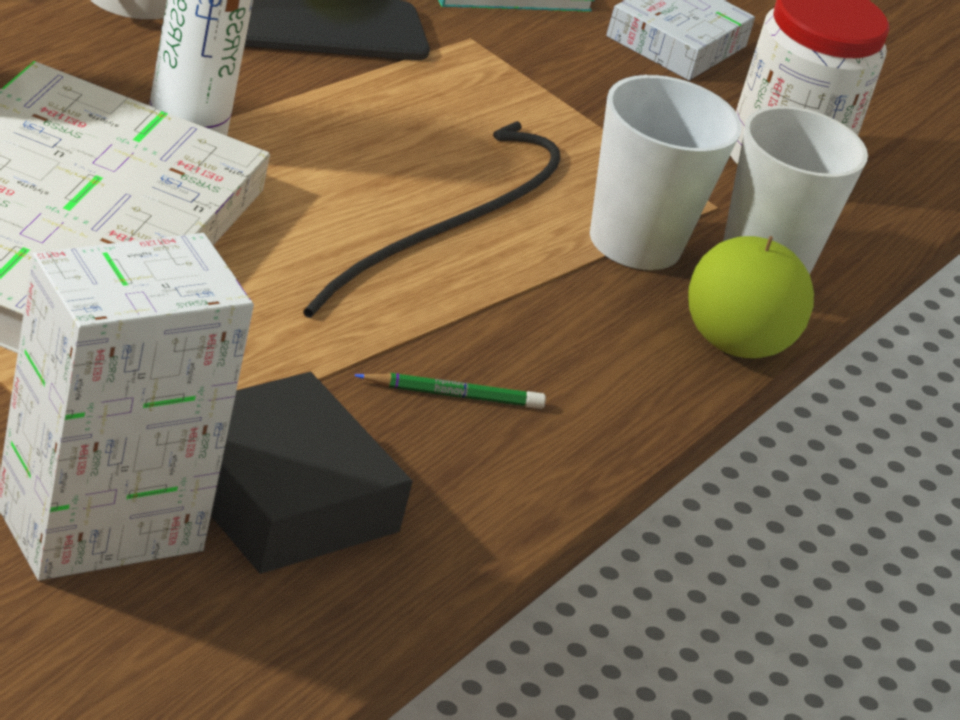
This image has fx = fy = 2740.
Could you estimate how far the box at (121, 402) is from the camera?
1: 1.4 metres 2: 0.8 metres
1

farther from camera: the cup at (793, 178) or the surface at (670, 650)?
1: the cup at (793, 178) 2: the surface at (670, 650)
2

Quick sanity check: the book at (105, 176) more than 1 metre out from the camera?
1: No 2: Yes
2

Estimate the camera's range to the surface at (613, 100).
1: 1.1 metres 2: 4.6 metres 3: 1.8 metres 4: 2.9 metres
3

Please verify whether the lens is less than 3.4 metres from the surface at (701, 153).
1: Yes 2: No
1

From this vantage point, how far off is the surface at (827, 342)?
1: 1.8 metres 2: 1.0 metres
1

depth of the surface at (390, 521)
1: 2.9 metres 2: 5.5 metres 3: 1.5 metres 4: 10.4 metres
3

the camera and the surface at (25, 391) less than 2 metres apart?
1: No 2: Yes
2

